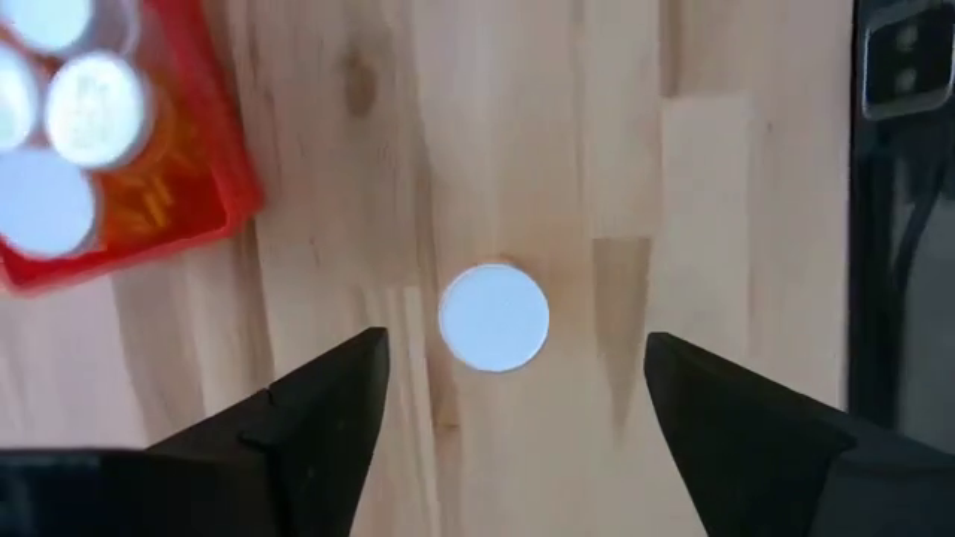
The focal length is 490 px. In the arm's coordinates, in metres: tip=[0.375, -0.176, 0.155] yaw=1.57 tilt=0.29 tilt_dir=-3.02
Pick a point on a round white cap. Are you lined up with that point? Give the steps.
Round white cap: pixel (493, 311)
Spot straight below the gripper: (514, 307)
Error right in the picture ≈ -0.008 m
Error up in the picture ≈ -0.001 m
Picture right, in the arm's axes = (cos(yaw), sin(yaw)) = (cos(1.57), sin(1.57)) = (0.001, 1.000)
Picture up, in the arm's axes = (-sin(yaw), cos(yaw)) = (-1.000, 0.001)
Move = error right * picture right + error up * picture up = -0.008 * (0.001, 1.000) + (-0.001) * (-1.000, 0.001) = (0.001, -0.008) m
Target = tip + move = (0.375, -0.176) + (0.001, -0.008) = (0.376, -0.184) m
Distance to move = sqrt(0.001^2 + (-0.008)^2) = 0.008 m
Lined up (within 0.02 m)? 0.008 < 0.02, so yes
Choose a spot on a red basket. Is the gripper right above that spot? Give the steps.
Red basket: pixel (214, 208)
Spot straight below the gripper: (514, 307)
Error right in the picture ≈ -0.133 m
Error up in the picture ≈ 0.043 m
Picture right, in the arm's axes = (cos(yaw), sin(yaw)) = (cos(1.57), sin(1.57)) = (0.001, 1.000)
Picture up, in the arm's axes = (-sin(yaw), cos(yaw)) = (-1.000, 0.001)
Move = error right * picture right + error up * picture up = -0.133 * (0.001, 1.000) + 0.043 * (-1.000, 0.001) = (-0.043, -0.133) m
Target = tip + move = (0.375, -0.176) + (-0.043, -0.133) = (0.332, -0.309) m
Distance to move = sqrt((-0.043)^2 + (-0.133)^2) = 0.140 m
Lined up (within 0.02 m)? 0.140 >= 0.02, so no
